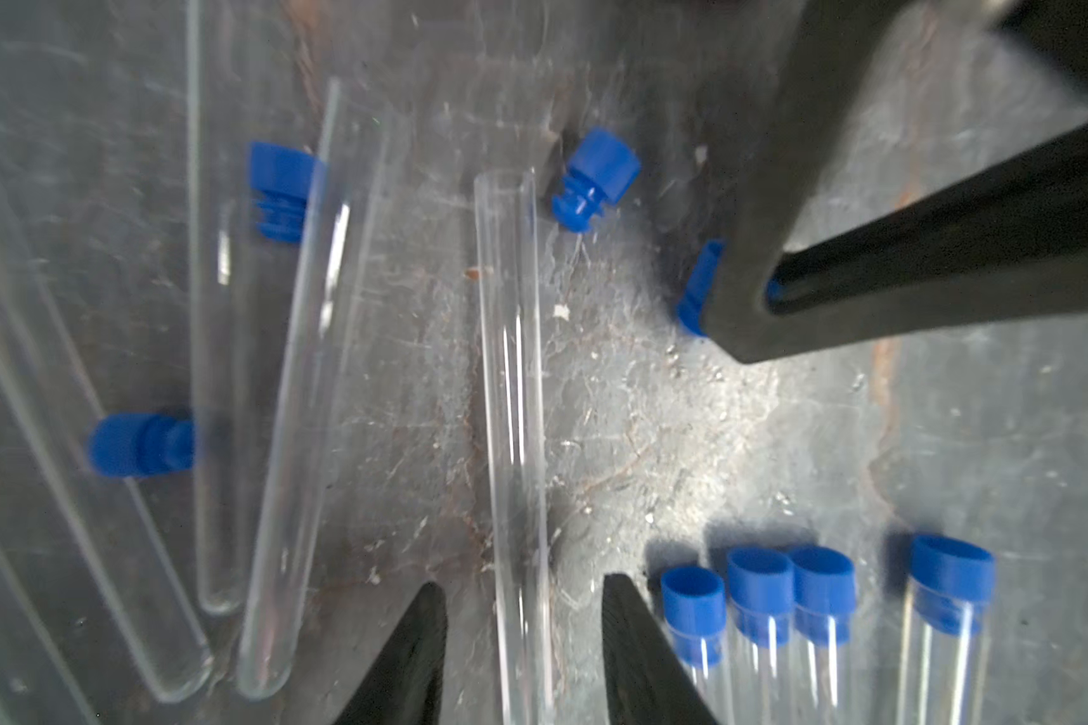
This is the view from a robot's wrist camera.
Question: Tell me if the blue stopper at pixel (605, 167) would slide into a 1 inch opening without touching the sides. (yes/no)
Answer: Yes

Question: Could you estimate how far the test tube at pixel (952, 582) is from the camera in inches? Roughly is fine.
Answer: About 4 inches

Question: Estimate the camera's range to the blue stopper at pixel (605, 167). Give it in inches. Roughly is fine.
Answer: About 4 inches

